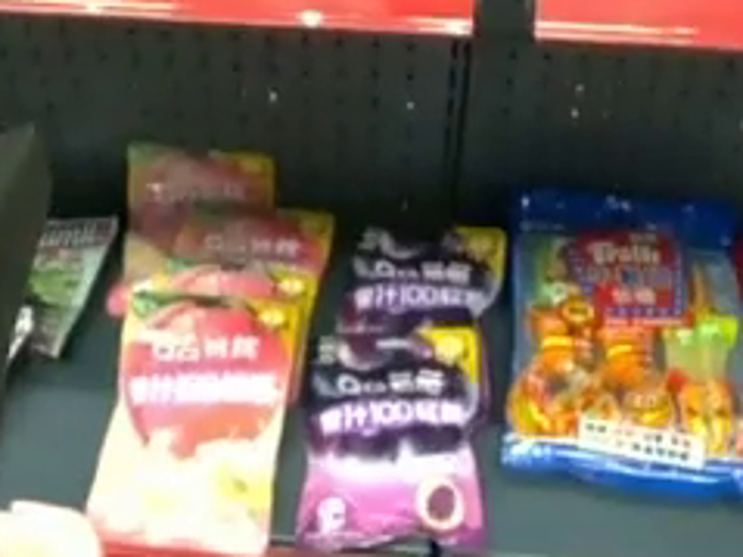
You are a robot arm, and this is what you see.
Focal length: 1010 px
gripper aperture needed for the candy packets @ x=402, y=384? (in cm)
roughly 11.3 cm
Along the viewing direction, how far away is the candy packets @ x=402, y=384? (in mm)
roughly 656 mm
